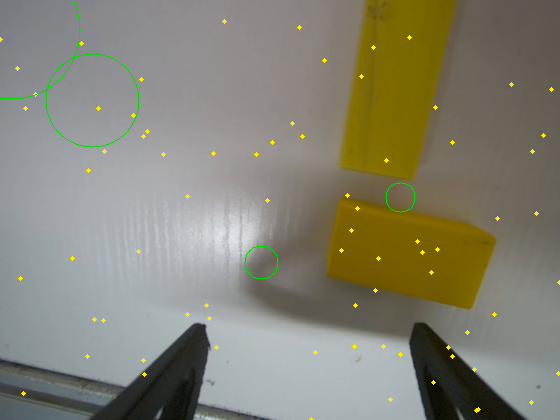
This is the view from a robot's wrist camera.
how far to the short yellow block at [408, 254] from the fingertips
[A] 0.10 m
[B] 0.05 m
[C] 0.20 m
[B]
